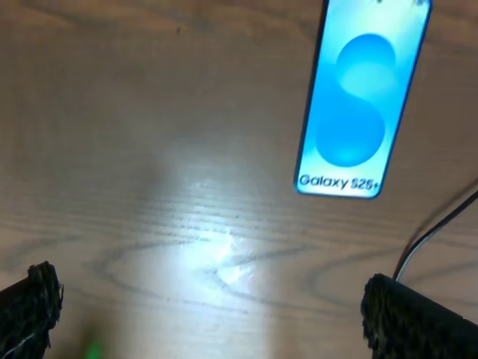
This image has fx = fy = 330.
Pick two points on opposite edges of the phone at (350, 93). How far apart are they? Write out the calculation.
Actual size ≈ 7.5 cm
Edge pixels: (310, 87), (403, 103)
Size in the image = √((403 − 310)² + (103 − 87)²) = 94 px
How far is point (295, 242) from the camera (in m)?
0.307
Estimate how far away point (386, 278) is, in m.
0.088
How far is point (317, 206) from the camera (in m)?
0.293
